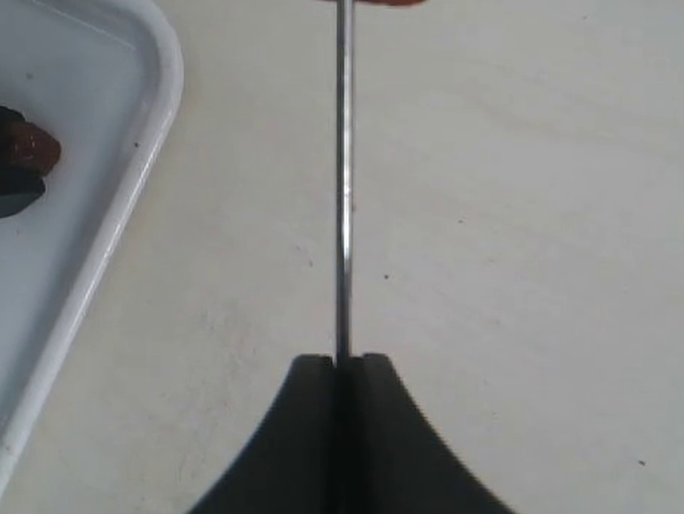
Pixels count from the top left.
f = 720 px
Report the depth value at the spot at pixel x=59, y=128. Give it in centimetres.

22.9 cm.

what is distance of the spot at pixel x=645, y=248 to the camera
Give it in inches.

7.1 in.

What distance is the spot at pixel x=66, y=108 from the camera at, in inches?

9.0 in.

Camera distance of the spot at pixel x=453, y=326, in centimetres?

19.5 cm.

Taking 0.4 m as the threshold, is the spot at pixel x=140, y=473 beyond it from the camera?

No.

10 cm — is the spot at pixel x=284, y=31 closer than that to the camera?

No.

